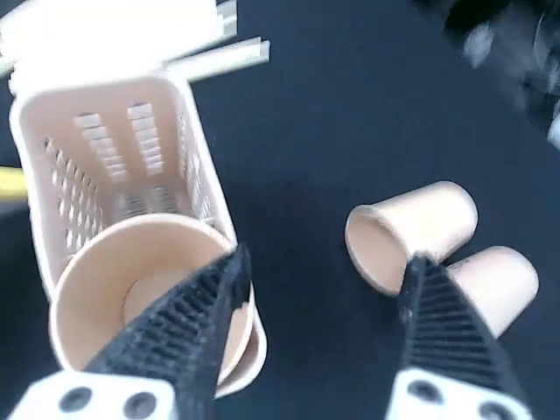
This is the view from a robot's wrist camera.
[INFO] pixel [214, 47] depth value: 13.6 in
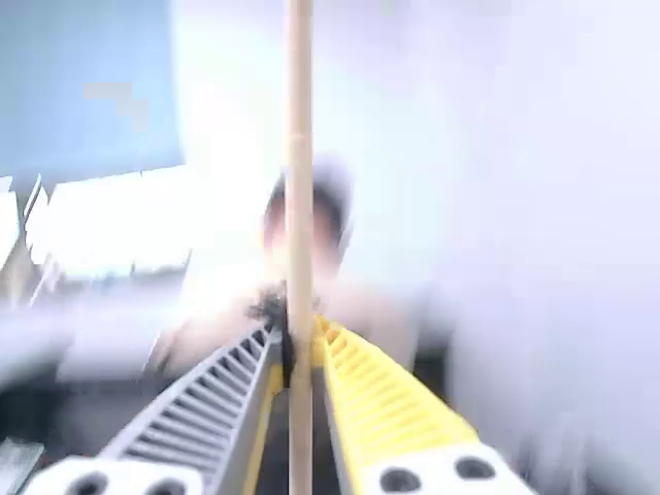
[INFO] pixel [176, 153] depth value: 78.4 in
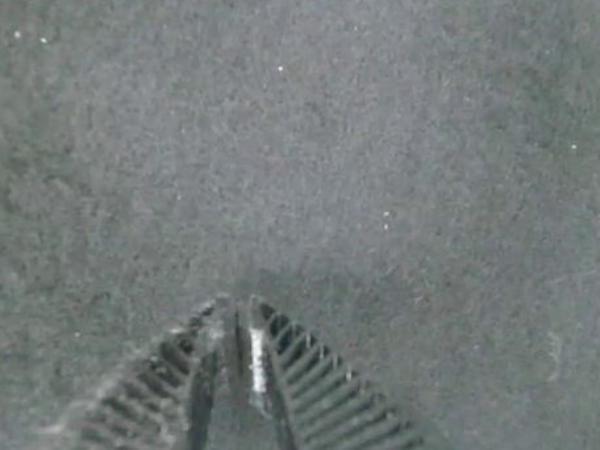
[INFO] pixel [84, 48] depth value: 4.9 in
